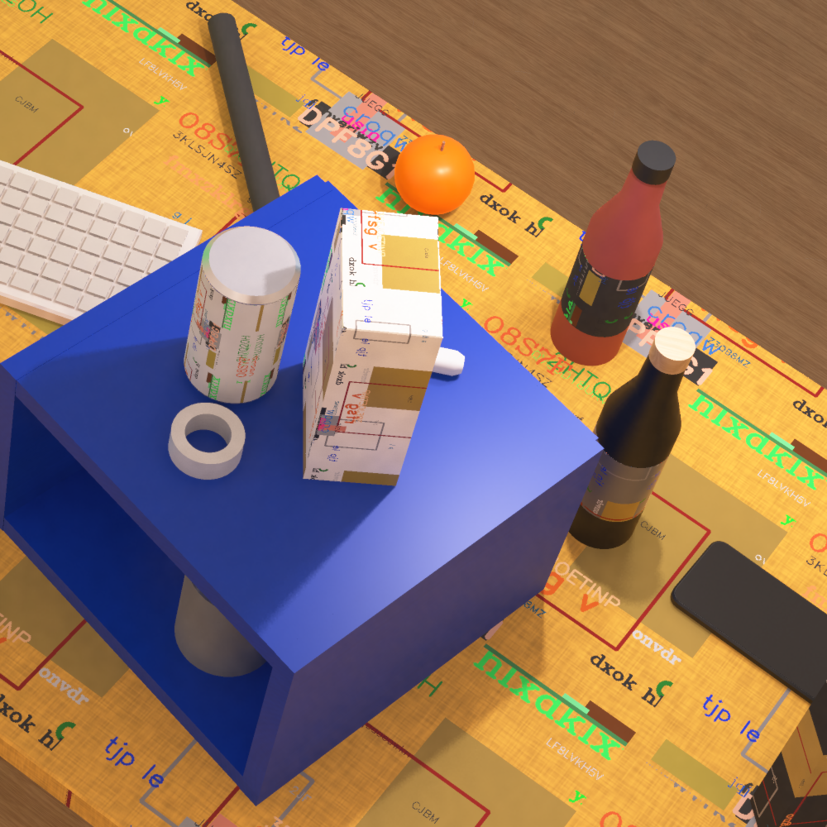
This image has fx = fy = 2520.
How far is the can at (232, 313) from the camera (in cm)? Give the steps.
Real size ~ 6.5 cm
Edges: (194, 304), (288, 326)
Apparent size = sqrt((288 - 194)**2 + (326 - 304)**2) = 97 px
Depth = focal length * real size / apparent size = 2520 * 6.5 / 97 = 168.9 cm
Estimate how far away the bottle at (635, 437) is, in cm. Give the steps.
Real size ~ 5.8 cm
Edges: (597, 420), (669, 453)
Apparent size = sqrt((669 - 597)**2 + (453 - 420)**2) = 79 px
Depth = focal length * real size / apparent size = 2520 * 5.8 / 79 = 185.0 cm
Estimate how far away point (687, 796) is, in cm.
185.9
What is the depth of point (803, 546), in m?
2.010
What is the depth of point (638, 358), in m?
2.090
